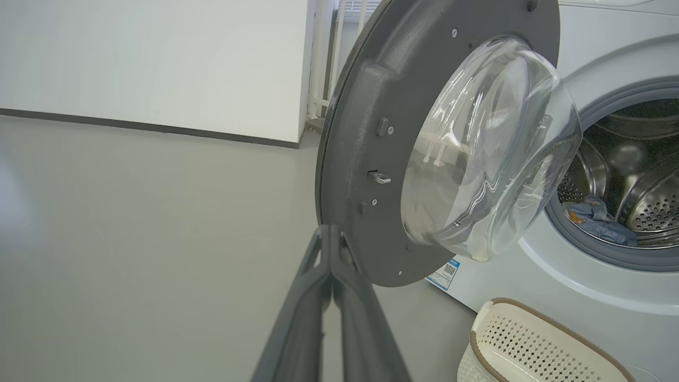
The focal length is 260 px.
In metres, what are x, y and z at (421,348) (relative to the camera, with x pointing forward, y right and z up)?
(0.560, 0.183, -0.355)

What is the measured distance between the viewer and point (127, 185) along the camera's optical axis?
0.921 meters

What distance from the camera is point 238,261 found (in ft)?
2.278

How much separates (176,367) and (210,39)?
1.475 m

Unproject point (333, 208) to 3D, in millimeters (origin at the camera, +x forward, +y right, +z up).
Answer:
(245, -4, -21)

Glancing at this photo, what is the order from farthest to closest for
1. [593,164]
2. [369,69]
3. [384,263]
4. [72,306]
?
1. [593,164]
2. [72,306]
3. [384,263]
4. [369,69]

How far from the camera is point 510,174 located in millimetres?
274

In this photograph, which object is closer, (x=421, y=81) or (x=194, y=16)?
(x=421, y=81)

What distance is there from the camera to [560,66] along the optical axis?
423 mm

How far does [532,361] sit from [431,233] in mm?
514

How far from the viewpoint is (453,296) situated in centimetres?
67.9

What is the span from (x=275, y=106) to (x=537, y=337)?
4.887 ft

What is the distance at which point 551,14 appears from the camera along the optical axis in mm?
296

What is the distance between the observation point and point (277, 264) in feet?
2.320

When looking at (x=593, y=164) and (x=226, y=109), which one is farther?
(x=226, y=109)

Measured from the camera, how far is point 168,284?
592 mm

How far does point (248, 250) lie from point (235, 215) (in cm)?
18.6

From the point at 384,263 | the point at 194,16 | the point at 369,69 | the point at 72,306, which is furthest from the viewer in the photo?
the point at 194,16

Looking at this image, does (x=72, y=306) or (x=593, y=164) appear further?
(x=593, y=164)

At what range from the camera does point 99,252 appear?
631 millimetres

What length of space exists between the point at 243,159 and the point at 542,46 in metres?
1.243

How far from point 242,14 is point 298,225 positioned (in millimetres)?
1168

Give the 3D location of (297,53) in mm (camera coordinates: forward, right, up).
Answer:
(1402, -226, 731)
